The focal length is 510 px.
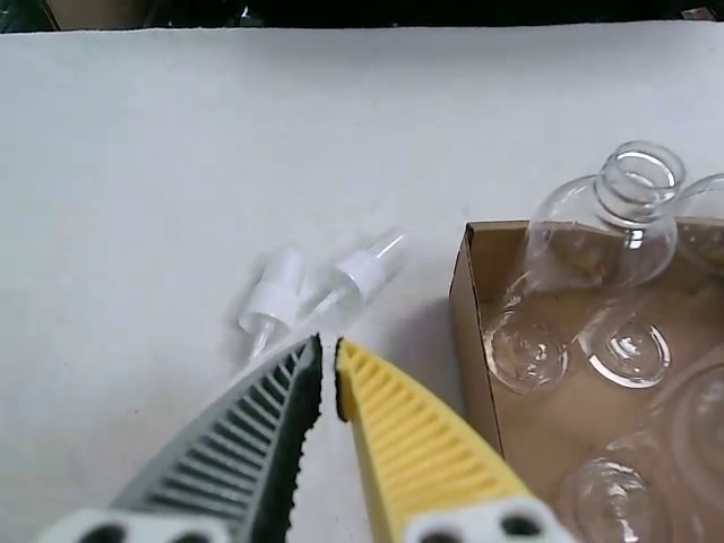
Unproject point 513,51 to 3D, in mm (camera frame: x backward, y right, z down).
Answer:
(-389, 113, -167)

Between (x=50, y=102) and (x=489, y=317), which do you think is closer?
(x=489, y=317)

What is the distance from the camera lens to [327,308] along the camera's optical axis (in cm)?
24.4

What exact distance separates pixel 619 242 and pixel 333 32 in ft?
1.015

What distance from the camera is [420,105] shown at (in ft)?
1.145

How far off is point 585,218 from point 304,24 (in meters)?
0.453

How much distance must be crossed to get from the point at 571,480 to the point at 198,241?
206mm

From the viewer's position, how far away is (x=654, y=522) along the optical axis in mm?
187

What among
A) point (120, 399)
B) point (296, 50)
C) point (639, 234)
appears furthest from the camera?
point (296, 50)

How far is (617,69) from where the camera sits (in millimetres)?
380

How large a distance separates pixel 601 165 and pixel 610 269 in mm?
175

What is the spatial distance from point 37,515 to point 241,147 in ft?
0.708

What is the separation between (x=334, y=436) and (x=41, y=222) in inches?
7.82

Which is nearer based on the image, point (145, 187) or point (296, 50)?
point (145, 187)

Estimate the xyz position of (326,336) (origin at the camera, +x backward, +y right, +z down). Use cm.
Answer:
(-23.6, -1.7, 3.0)

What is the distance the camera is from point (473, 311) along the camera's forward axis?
0.194 meters

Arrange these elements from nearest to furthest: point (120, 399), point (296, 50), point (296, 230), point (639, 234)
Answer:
point (639, 234), point (120, 399), point (296, 230), point (296, 50)

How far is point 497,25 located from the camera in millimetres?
466

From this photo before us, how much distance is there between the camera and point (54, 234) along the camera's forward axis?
0.271 meters

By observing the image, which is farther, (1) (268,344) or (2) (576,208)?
(1) (268,344)

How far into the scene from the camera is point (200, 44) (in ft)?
1.252

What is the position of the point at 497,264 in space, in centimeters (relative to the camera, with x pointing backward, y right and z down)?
(-22.4, 5.8, -0.4)

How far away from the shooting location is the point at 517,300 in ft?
0.797
